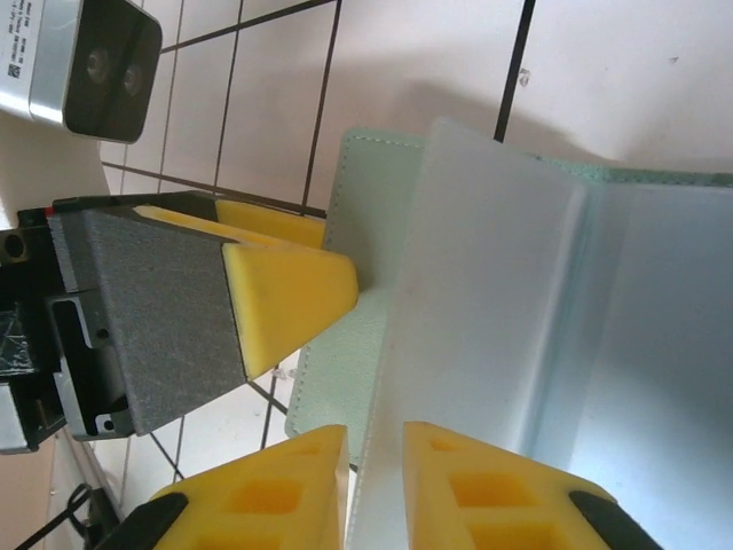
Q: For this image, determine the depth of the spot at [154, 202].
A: 0.164 metres
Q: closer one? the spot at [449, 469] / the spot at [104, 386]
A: the spot at [449, 469]
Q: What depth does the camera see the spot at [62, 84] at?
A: 0.124 metres
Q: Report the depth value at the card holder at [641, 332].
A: 0.115 metres
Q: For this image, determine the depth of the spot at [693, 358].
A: 0.106 metres
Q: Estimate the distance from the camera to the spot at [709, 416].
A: 0.104 metres
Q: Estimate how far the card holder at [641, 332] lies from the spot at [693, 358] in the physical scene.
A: 0.012 metres
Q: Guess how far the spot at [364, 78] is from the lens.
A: 0.193 metres
